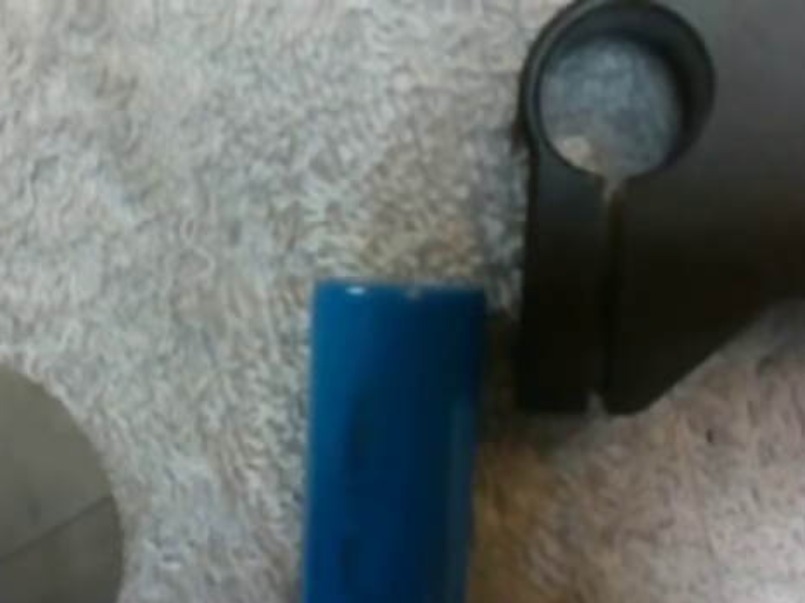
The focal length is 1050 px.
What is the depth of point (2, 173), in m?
0.122
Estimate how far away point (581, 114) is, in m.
0.106
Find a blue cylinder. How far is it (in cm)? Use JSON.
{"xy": [396, 353], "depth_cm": 10.2}
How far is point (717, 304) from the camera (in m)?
0.101
